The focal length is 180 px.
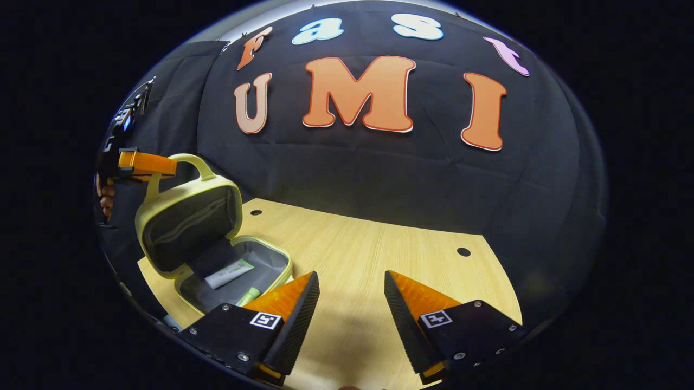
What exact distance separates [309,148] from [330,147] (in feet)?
0.266

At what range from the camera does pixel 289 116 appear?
52.8cm

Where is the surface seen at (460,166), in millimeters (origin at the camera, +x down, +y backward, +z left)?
(-161, -458, -356)

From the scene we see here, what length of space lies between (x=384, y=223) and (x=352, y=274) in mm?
319

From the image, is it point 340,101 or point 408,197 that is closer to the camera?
point 340,101

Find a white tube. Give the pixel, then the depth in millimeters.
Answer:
(229, 273), 325 millimeters

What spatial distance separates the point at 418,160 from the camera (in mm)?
495

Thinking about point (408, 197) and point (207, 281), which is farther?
point (408, 197)

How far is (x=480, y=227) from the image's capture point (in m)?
0.551

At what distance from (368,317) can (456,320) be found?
0.986 feet

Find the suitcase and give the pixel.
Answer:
[217,249]

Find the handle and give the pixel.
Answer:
(187, 162)

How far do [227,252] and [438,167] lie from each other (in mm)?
651

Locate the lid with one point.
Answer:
(190, 222)

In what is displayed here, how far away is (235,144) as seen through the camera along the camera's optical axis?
0.665 m

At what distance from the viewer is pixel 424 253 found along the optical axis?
1.667 feet

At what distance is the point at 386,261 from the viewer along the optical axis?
477 mm

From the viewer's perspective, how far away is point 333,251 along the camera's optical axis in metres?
0.511

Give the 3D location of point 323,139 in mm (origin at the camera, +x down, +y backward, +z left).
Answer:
(-276, -549, 73)

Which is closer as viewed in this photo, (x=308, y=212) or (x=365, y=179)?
(x=365, y=179)

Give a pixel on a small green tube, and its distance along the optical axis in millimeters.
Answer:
(248, 296), 279 millimeters

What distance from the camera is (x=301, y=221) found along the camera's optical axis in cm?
66.9
